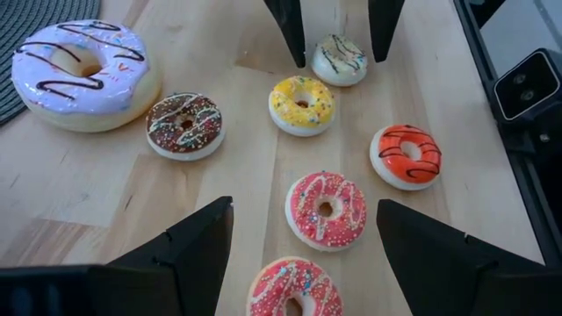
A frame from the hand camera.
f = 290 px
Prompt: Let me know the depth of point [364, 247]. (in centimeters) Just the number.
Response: 17

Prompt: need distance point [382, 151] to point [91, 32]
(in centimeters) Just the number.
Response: 21

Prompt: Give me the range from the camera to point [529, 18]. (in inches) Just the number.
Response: 73

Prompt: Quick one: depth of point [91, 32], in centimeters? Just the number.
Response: 18

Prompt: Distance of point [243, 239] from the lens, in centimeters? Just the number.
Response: 17

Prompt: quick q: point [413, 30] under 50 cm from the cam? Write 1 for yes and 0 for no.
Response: 1

